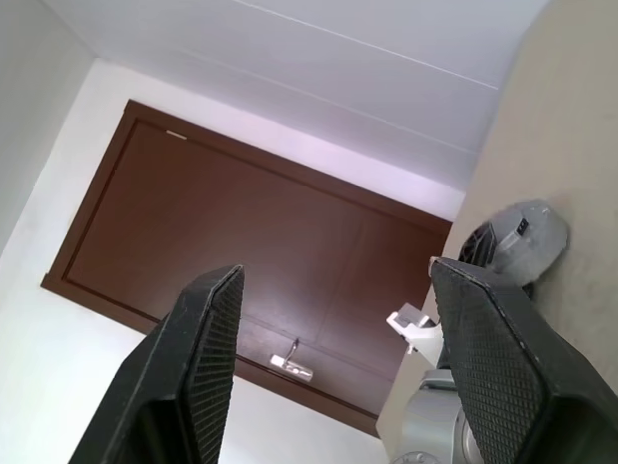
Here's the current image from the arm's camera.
the surface at (573, 231) camera range - 33.7 cm
distance between the surface at (211, 418) and the surface at (309, 371) - 119.4 cm
the surface at (211, 418) observed depth - 7.1 cm
camera distance the surface at (309, 371) minus the surface at (231, 306) - 110.8 cm
